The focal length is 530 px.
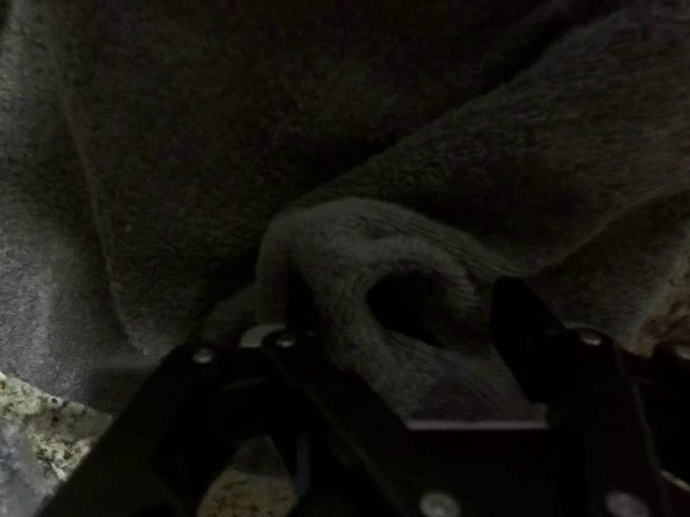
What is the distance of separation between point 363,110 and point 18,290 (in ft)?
0.518

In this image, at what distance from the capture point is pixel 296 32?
167 mm

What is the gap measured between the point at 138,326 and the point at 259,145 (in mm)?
78

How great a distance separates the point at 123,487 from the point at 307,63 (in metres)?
0.137

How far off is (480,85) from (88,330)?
0.180 metres

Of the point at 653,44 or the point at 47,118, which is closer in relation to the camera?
the point at 653,44

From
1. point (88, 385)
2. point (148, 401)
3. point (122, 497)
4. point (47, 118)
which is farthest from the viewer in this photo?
point (88, 385)

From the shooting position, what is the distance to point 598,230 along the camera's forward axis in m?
0.173

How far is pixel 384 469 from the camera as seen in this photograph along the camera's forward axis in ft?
0.247

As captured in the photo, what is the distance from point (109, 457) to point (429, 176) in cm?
11.8

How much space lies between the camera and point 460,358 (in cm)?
15.6

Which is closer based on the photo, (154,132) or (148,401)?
(148,401)

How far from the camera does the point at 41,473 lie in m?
0.242

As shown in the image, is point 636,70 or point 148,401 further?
point 636,70

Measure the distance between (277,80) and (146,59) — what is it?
4.1 centimetres

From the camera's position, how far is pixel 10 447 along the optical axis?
0.231 metres

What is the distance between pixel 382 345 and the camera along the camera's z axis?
0.142 m

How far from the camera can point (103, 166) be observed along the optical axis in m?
0.166

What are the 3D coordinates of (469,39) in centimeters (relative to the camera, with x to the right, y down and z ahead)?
(3.9, -6.9, 17.0)

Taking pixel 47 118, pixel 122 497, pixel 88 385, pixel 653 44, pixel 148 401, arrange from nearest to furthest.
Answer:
pixel 122 497 → pixel 148 401 → pixel 653 44 → pixel 47 118 → pixel 88 385

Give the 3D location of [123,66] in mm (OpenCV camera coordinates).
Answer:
(-68, -60, 159)

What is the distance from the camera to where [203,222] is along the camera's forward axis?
0.182 metres

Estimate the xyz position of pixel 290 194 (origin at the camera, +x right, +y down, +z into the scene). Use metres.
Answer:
(-0.020, -0.023, 0.187)
